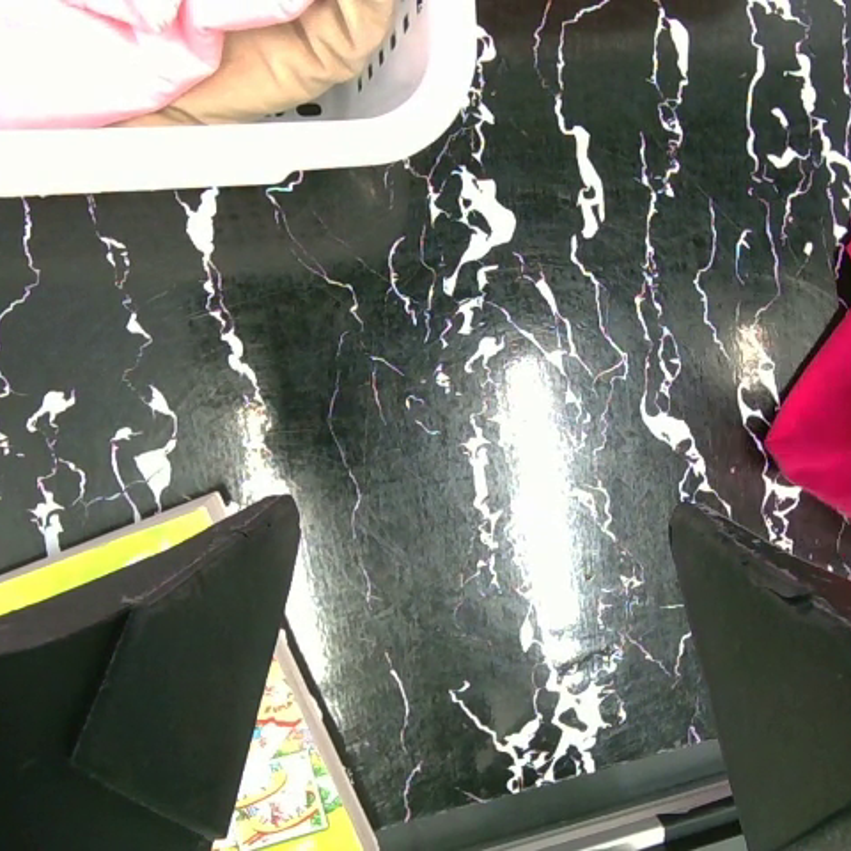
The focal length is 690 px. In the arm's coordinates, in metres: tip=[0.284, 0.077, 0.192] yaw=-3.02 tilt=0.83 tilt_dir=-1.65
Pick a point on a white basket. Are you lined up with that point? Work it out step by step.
White basket: pixel (398, 107)
Where the gripper would land if lowered straight down: (406, 451)
Offset right in the image ≈ -0.013 m
Offset up in the image ≈ 0.115 m
Image right, in the arm's axes = (cos(yaw), sin(yaw)) = (cos(-3.02), sin(-3.02)) = (-0.993, -0.121)
Image up, in the arm's axes = (-sin(yaw), cos(yaw)) = (0.121, -0.993)
Move = offset right × image right + offset up × image up = -0.013 × (-0.993, -0.121) + 0.115 × (0.121, -0.993) = (0.027, -0.113) m
Target = tip + move = (0.284, 0.077) + (0.027, -0.113) = (0.311, -0.036) m
Length of the move = √(0.027² + (-0.113)²) = 0.116 m
Lined up (within 0.02 m)? 0.116 ≥ 0.02, so no
